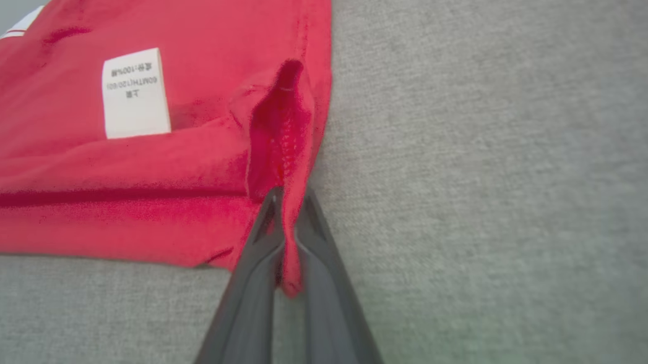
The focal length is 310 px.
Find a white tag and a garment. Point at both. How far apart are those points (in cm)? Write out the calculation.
White tag: at (133, 91), depth ≈ 11.8 cm
Garment: at (40, 183), depth ≈ 13.5 cm
Difference in the image plane ≈ 6.3 cm
Depth difference = 13.5 - 11.8 = 1.7 cm
Distance = sqrt(difference in the image plane^2 + depth difference^2) = sqrt(6.3^2 + 1.7^2) = 6.5 cm
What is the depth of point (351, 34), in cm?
13.9
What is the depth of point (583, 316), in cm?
6.7
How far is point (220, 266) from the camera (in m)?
0.102
